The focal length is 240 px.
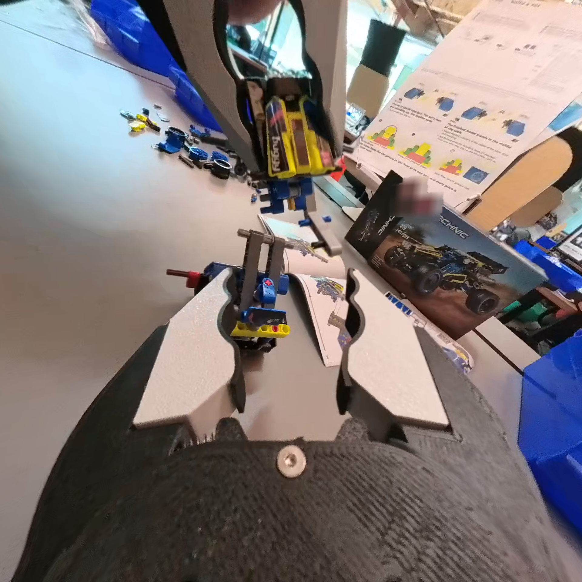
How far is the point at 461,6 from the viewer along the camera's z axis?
193.96 inches

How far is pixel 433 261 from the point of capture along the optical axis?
14.87 inches

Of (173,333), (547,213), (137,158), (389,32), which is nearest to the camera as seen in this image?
(173,333)

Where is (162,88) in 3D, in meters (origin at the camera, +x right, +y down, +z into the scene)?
(-0.337, -0.533, 0.642)

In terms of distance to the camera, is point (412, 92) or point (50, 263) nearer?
point (50, 263)

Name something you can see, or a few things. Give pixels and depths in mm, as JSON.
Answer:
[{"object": "panel", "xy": [289, 142], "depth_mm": 130}, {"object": "open instruction booklet", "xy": [324, 299], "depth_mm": 282}]

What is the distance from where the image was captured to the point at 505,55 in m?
0.46

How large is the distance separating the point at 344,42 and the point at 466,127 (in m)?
0.49

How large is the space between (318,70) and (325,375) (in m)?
0.22

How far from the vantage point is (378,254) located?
43.3 centimetres

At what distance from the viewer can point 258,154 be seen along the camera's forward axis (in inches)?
5.61

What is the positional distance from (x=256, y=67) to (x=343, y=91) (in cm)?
356.2

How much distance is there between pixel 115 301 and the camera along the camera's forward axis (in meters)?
0.19

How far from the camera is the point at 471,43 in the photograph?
489 mm

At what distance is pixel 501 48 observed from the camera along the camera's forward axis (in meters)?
0.47

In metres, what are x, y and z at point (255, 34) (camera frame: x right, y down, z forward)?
(-0.540, -3.884, 3.701)

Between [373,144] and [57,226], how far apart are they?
0.56 metres

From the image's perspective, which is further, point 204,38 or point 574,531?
point 574,531
